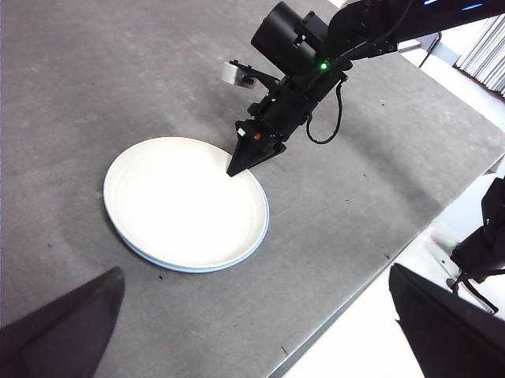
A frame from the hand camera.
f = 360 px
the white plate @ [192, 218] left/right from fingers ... left: 0.086 m
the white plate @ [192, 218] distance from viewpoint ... 0.458 m
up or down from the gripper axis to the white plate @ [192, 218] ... down
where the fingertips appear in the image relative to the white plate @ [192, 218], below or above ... below
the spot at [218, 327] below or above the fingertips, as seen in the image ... below
